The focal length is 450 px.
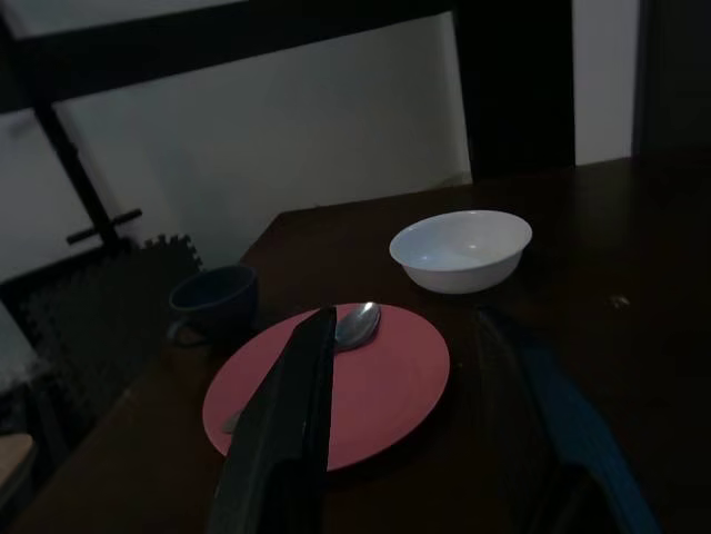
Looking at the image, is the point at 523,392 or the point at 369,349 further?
the point at 369,349

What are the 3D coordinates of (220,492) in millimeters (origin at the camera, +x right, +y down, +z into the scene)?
(-20, 33, 65)

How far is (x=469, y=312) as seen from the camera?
0.434 meters

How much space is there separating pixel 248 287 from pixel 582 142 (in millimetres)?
978

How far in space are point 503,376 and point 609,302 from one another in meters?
0.376

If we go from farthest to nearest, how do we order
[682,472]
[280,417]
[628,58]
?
[628,58] > [682,472] > [280,417]

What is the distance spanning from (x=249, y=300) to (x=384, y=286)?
15.5cm

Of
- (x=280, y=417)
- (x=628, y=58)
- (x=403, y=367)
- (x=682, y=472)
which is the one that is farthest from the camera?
(x=628, y=58)

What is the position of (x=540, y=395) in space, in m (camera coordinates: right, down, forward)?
(0.030, 0.022, 0.074)

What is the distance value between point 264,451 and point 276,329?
386 millimetres

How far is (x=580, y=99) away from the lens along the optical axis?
41.87 inches

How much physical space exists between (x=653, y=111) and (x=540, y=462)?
1.171m

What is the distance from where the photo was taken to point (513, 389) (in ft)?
0.265

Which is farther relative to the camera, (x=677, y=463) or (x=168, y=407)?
(x=168, y=407)

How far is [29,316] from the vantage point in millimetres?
1413

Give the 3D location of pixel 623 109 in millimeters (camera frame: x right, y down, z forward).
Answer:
(593, -338, 1000)

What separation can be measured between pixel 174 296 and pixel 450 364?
27.6 cm

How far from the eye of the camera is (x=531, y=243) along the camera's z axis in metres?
0.539

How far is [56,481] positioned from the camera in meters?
0.358

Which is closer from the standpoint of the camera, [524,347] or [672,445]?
[524,347]

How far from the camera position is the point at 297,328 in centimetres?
9.7

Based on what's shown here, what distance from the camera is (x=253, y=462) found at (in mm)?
65

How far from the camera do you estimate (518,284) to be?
46.3 centimetres
